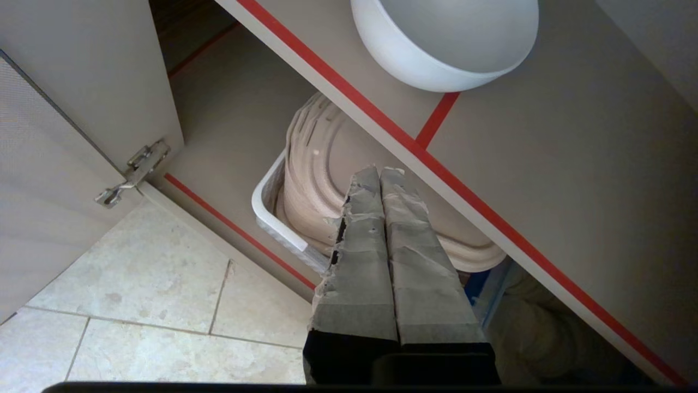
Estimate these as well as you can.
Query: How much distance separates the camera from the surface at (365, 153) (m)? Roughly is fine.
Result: 0.33 m.
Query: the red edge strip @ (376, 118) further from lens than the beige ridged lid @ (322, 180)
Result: Nope.
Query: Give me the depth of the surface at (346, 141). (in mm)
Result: 330 mm.
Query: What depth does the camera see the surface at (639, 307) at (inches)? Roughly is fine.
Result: 11 in.
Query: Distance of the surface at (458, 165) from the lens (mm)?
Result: 250 mm.
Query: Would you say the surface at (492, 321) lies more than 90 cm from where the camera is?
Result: Nope.
